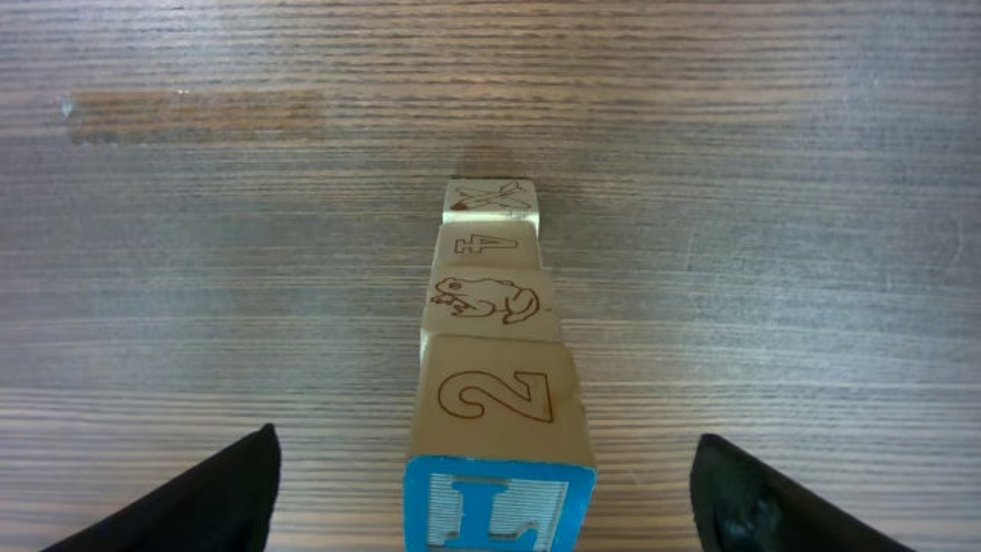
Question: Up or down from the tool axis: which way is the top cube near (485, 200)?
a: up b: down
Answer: a: up

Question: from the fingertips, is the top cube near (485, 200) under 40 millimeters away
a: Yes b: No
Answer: b: No

